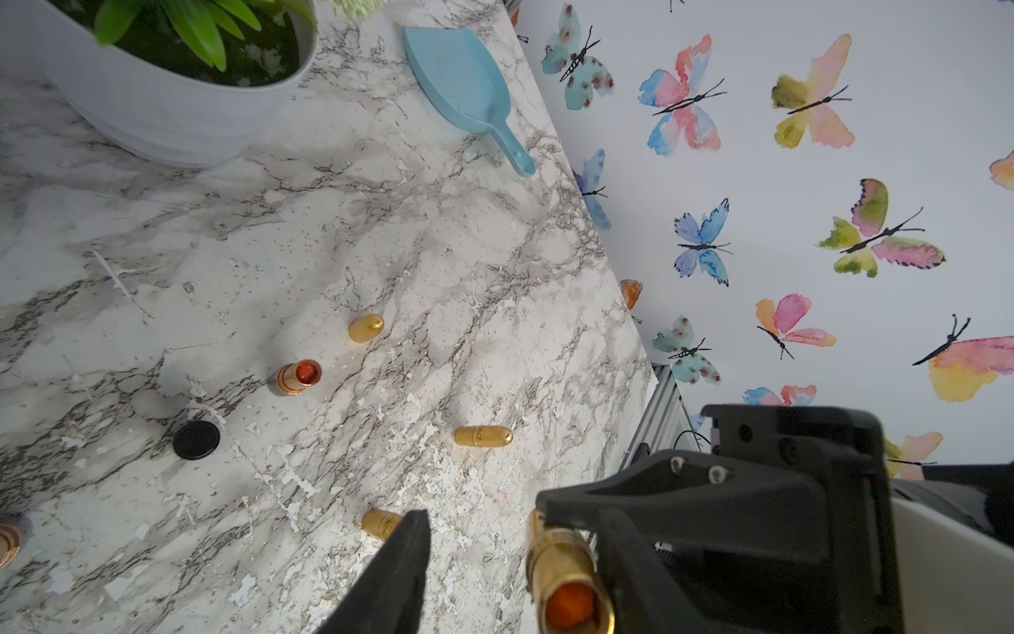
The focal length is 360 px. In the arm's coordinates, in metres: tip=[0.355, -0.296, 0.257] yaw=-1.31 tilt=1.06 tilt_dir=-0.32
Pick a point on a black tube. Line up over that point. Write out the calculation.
Black tube: at (196, 439)
Going straight down, the gripper lands at: (281, 485)
Error right in the image ≈ -0.057 m
Error up in the image ≈ 0.026 m
Image right, in the arm's axes = (cos(yaw), sin(yaw)) = (cos(-1.31), sin(-1.31)) = (0.258, -0.966)
Image up, in the arm's axes = (-sin(yaw), cos(yaw)) = (0.966, 0.258)
Move = error right × image right + error up × image up = -0.057 × (0.258, -0.966) + 0.026 × (0.966, 0.258) = (0.010, 0.062) m
Target = tip + move = (0.355, -0.296) + (0.010, 0.062) = (0.365, -0.234) m
Distance to move = √(0.010² + 0.062²) = 0.063 m
Lined up to begin with (within 0.02 m)? 0.063 ≥ 0.02, so no
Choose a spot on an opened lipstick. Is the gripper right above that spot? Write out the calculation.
Opened lipstick: at (299, 376)
Going straight down, the gripper lands at: (281, 485)
Error right in the image ≈ -0.017 m, ignoring height (the point only appears right of the landing spot because of the viewpoint)
Error up in the image ≈ 0.061 m
Image right, in the arm's axes = (cos(yaw), sin(yaw)) = (cos(-1.31), sin(-1.31)) = (0.258, -0.966)
Image up, in the arm's axes = (-sin(yaw), cos(yaw)) = (0.966, 0.258)
Move = error right × image right + error up × image up = -0.017 × (0.258, -0.966) + 0.061 × (0.966, 0.258) = (0.055, 0.032) m
Target = tip + move = (0.355, -0.296) + (0.055, 0.032) = (0.410, -0.264) m
Distance to move = √(0.055² + 0.032²) = 0.064 m
Lined up (within 0.02 m)? 0.064 ≥ 0.02, so no
